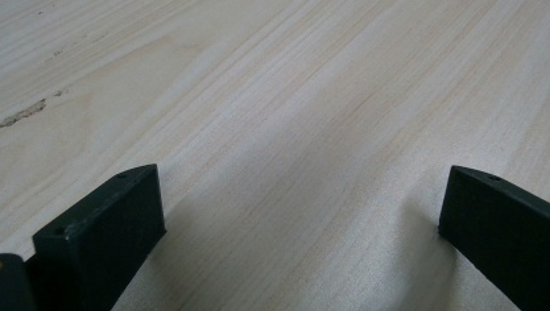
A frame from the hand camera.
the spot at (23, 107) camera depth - 120 millimetres
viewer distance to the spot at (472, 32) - 141 millimetres
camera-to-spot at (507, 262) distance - 68 millimetres
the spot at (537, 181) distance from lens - 105 millimetres
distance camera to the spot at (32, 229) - 97 millimetres
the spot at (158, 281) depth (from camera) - 90 millimetres
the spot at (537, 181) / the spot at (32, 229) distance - 181 millimetres
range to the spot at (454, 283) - 90 millimetres
